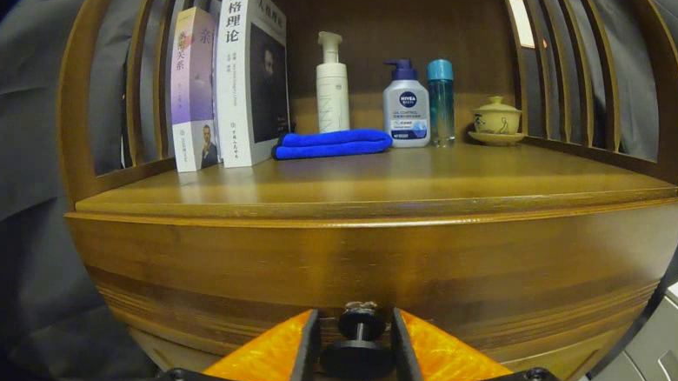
**Please report the distance between the lens and the surface at (439, 221). Answer in a sentence.**
The range from the camera to the surface at (439, 221) is 12.8 centimeters.

**Given 30 centimeters, is the surface at (593, 296) nearer the camera than that? True or false?**
true

**Checking: how far is the surface at (593, 296) from the surface at (483, 334)? Answer in a sentence.**
The surface at (483, 334) lies at a distance from the surface at (593, 296) of about 8.9 centimeters.

**is the surface at (311, 41) further away than 20 centimeters from cam
True or false?**
true

